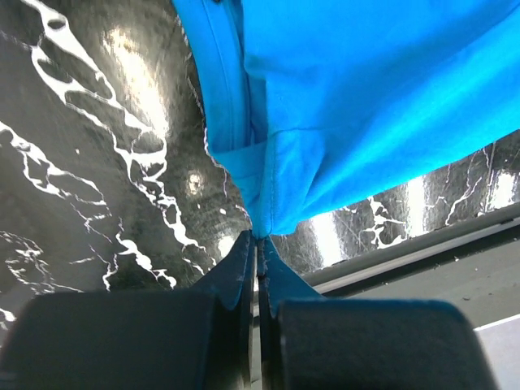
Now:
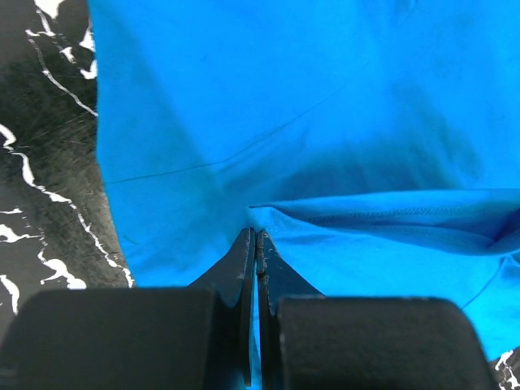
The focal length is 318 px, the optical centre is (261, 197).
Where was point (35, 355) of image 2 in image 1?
on the gripper
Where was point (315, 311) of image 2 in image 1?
on the gripper
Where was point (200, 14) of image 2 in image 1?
out of view
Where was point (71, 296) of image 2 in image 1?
on the gripper
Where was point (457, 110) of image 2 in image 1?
out of view
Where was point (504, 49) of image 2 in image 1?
out of view
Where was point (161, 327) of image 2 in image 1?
on the gripper
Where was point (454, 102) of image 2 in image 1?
out of view
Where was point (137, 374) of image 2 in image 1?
on the gripper
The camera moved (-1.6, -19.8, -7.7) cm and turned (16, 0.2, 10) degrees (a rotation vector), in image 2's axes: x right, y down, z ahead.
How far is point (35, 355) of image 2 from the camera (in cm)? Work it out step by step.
Same point in image 1: it moves with the camera, so can't triangulate
Depth ≈ 2.9 cm
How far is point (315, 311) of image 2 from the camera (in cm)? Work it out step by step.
Same point in image 1: it moves with the camera, so can't triangulate
Depth ≈ 3.2 cm
